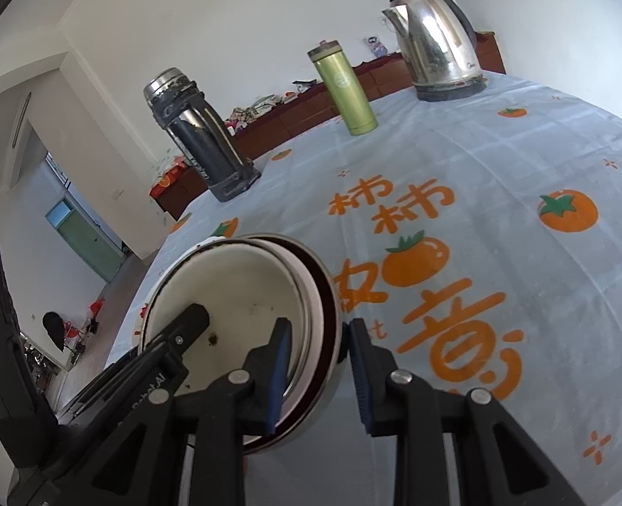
depth of pixel (x=468, y=179) = 0.229 metres
estimated depth of pixel (x=433, y=470) = 0.040 metres
pixel (x=264, y=172) depth estimate = 0.575 metres
